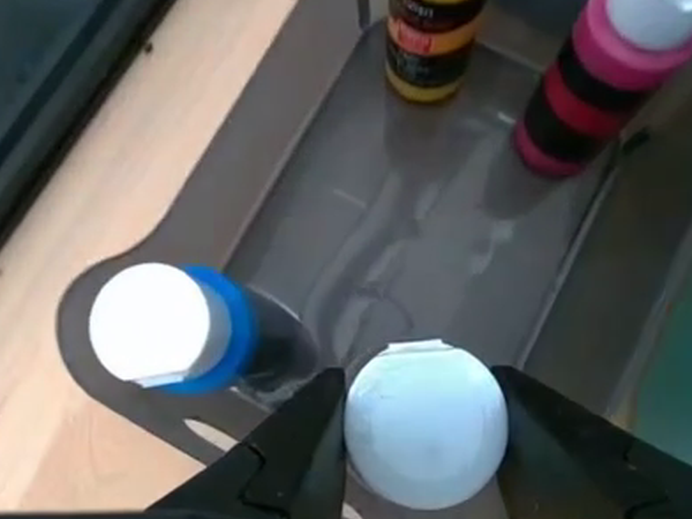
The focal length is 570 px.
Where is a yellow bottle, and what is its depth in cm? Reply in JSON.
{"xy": [435, 25], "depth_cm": 18.8}
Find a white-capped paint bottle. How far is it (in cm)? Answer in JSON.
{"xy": [426, 426], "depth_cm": 8.9}
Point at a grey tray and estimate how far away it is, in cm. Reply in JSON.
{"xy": [355, 228], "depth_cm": 23.1}
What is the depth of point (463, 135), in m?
0.237
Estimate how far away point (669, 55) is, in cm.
15.7
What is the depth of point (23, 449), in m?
0.218
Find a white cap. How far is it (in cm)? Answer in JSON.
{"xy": [170, 329], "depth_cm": 12.3}
